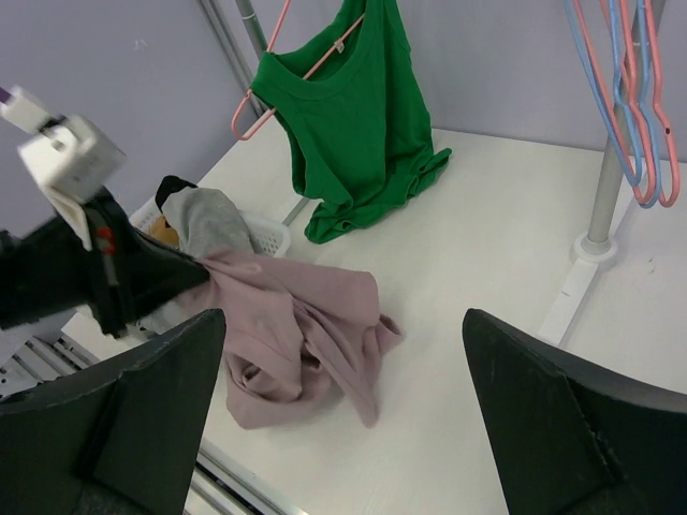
**Question:** How far is the pink garment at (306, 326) laterally from where the fingertips are?
**Answer:** Left: 1.6 in

**Question:** Depth of the pink garment from the viewer?
**Answer:** 17.2 in

